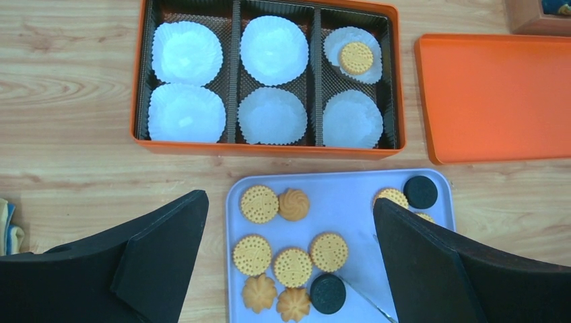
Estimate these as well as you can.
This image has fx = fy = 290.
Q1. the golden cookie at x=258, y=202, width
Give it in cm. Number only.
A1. 4.5

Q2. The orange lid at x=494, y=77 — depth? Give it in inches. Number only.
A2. 18.1

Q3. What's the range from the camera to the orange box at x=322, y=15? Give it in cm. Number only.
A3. 38.5

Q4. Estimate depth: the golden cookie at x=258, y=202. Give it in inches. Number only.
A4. 14.2

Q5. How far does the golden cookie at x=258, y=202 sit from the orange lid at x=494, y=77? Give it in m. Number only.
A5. 0.421

